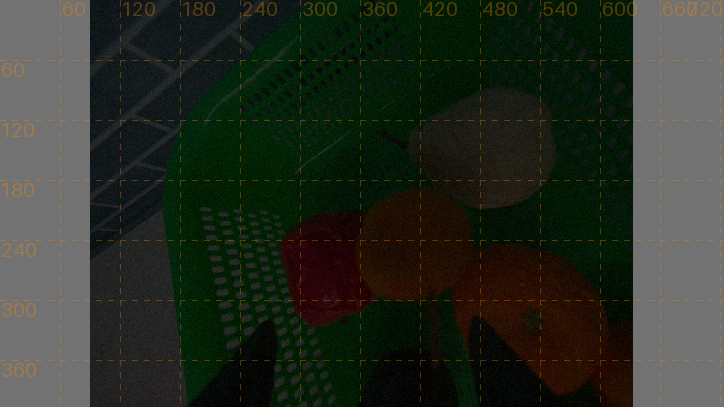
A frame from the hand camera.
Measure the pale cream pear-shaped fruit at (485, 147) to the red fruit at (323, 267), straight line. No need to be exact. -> 112 mm
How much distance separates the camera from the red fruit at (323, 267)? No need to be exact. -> 163 mm
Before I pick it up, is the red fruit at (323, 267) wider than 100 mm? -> no
